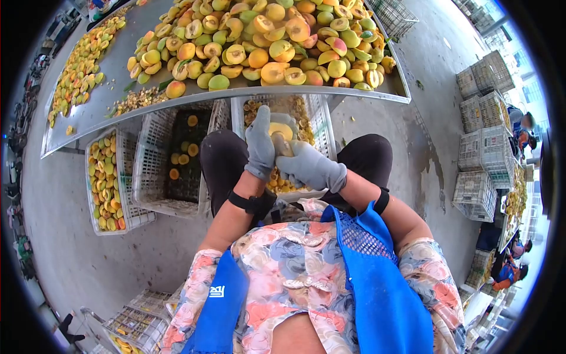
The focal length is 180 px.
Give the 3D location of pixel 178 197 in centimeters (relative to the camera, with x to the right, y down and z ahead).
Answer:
(-53.1, 11.8, 84.7)

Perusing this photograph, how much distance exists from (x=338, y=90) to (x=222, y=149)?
36.2 cm

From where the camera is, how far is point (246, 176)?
358 millimetres

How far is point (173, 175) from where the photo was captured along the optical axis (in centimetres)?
83.0

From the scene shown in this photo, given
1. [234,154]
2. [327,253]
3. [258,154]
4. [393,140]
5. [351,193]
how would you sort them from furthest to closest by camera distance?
[393,140] > [234,154] > [258,154] > [351,193] > [327,253]

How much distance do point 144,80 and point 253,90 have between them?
45.8cm

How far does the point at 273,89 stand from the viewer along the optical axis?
0.45 m

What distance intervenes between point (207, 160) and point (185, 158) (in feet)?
1.76

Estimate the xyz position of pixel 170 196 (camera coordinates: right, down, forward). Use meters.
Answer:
(-0.580, 0.111, 0.837)

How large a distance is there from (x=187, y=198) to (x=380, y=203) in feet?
2.86

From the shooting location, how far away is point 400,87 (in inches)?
20.22

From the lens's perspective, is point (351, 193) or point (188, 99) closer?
point (351, 193)

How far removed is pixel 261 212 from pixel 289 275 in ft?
0.69

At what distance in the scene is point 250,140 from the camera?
1.151ft

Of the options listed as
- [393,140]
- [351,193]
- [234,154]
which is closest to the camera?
[351,193]

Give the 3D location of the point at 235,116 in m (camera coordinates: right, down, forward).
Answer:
(-0.159, -0.217, 0.624)

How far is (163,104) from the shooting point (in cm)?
42.0

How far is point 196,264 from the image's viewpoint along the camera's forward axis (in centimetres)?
28.1

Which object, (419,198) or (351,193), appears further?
(419,198)

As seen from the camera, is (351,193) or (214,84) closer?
(351,193)

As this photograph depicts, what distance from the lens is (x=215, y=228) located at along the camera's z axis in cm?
33.5

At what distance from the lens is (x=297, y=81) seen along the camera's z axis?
45.4cm

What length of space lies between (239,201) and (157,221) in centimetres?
82.0
